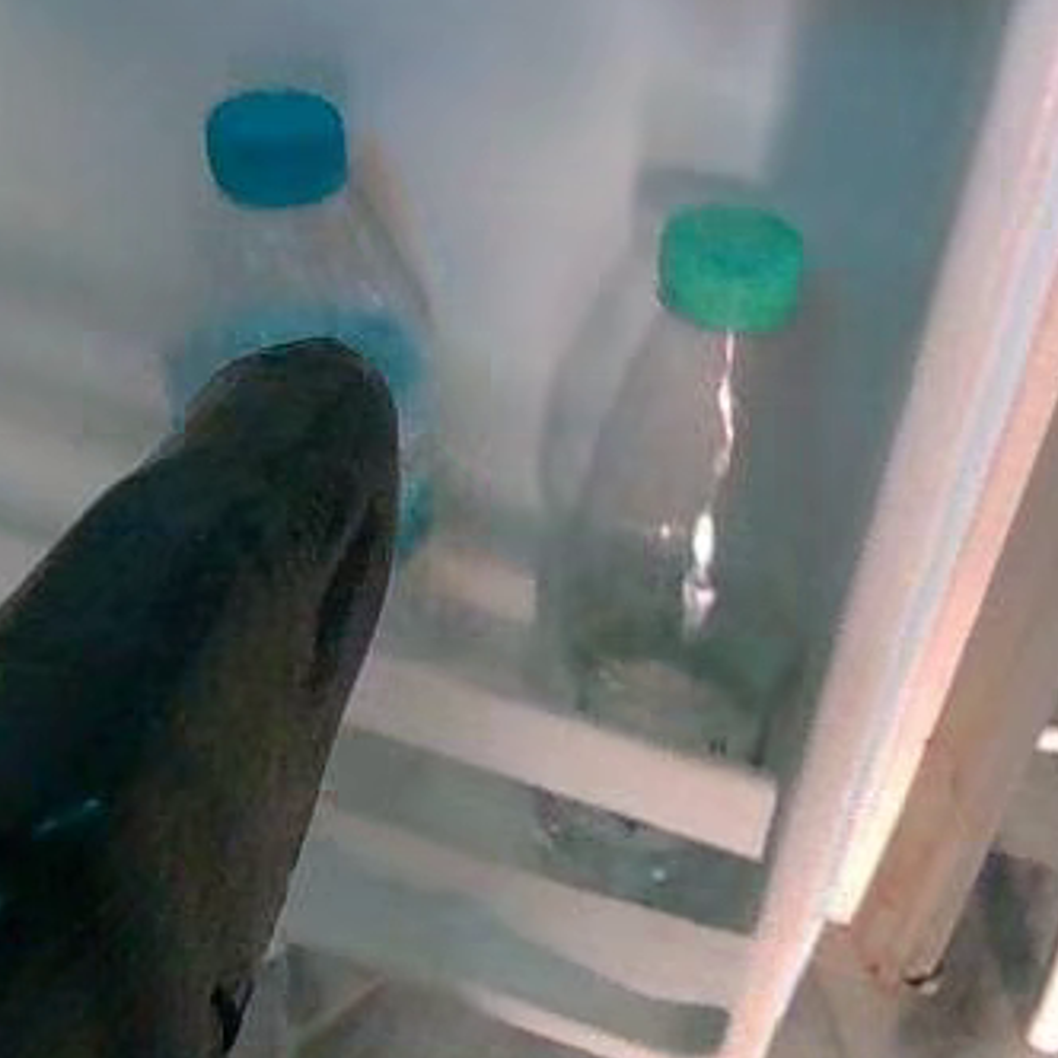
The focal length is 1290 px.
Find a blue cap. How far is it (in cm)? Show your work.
Position in the image: (272, 141)
Edges: (208, 149), (345, 149)
Apparent size = 345 - 208 = 137 px
Actual size: about 2.8 cm
Depth = focal length * actual size / apparent size = 1290 * 2.8 / 137 = 26.4 cm
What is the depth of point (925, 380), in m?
0.182
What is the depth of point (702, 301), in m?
0.259
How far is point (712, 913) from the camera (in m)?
0.283
